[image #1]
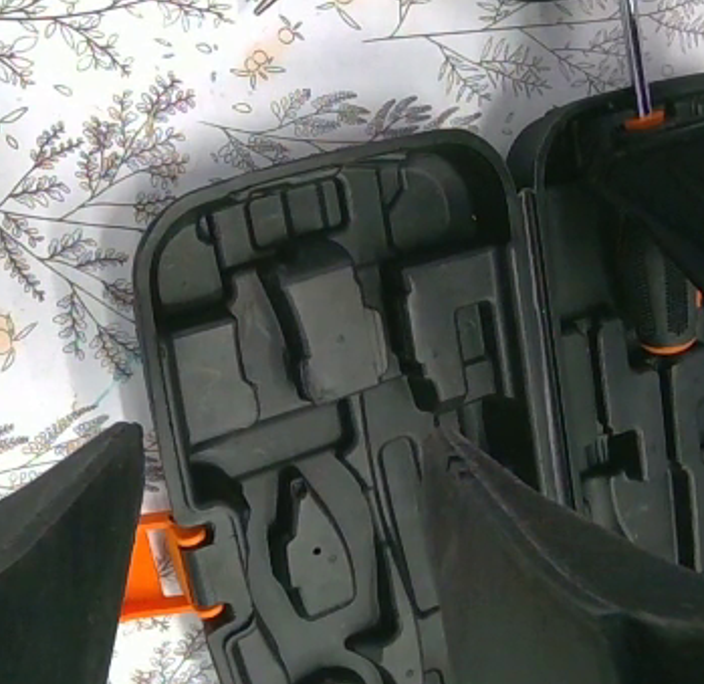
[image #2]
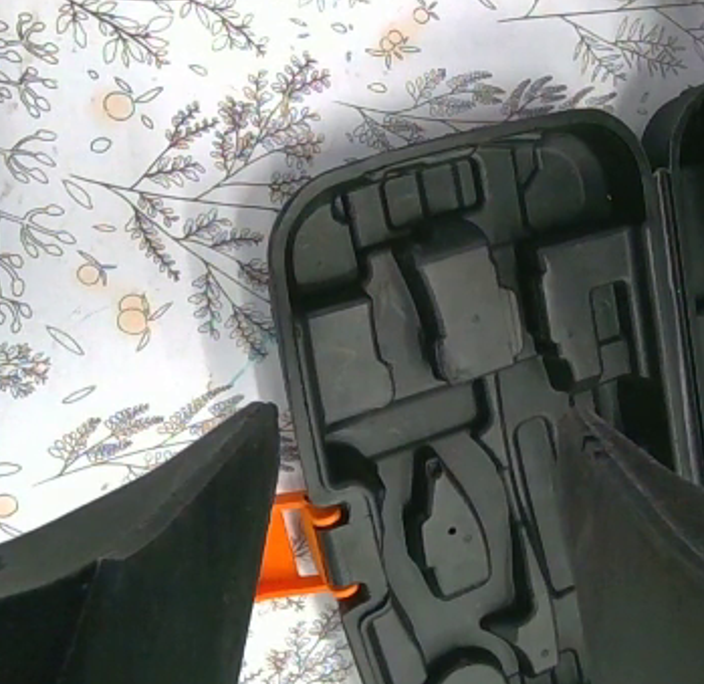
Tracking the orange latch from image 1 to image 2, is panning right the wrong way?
no

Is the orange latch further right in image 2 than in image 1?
yes

